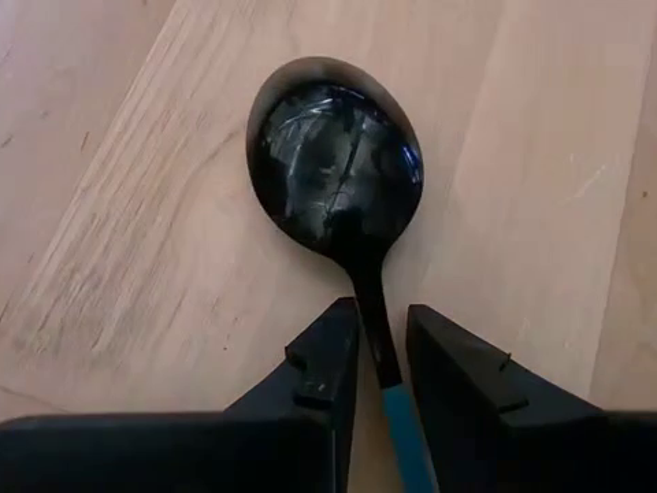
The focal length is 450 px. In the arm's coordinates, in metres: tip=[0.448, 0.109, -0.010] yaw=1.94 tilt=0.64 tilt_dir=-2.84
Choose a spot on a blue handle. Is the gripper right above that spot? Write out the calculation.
Blue handle: pixel (405, 433)
Where the gripper would land: (388, 328)
Gap right in the picture ≈ 0.002 m
Gap up in the picture ≈ -0.023 m
Picture right, in the arm's axes = (cos(yaw), sin(yaw)) = (cos(1.94), sin(1.94)) = (-0.361, 0.933)
Picture up, in the arm's axes = (-sin(yaw), cos(yaw)) = (-0.933, -0.361)
Move = gap right * picture right + gap up * picture up = 0.002 * (-0.361, 0.933) + (-0.023) * (-0.933, -0.361) = (0.021, 0.010) m
Target = tip + move = (0.448, 0.109) + (0.021, 0.010) = (0.469, 0.119) m
Length of the move = sqrt(0.021^2 + 0.010^2) = 0.023 m
Lined up (within 0.02 m)? 0.023 >= 0.02, so no
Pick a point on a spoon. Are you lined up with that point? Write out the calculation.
Spoon: pixel (333, 148)
Where the gripper would land: (388, 328)
Gap right in the picture ≈ -0.015 m
Gap up in the picture ≈ 0.037 m
Picture right, in the arm's axes = (cos(yaw), sin(yaw)) = (cos(1.94), sin(1.94)) = (-0.361, 0.933)
Picture up, in the arm's axes = (-sin(yaw), cos(yaw)) = (-0.933, -0.361)
Move = gap right * picture right + gap up * picture up = -0.015 * (-0.361, 0.933) + 0.037 * (-0.933, -0.361) = (-0.029, -0.027) m
Target = tip + move = (0.448, 0.109) + (-0.029, -0.027) = (0.419, 0.082) m
Length of the move = sqrt((-0.029)^2 + (-0.027)^2) = 0.040 m
Lined up (within 0.02 m)? 0.040 >= 0.02, so no
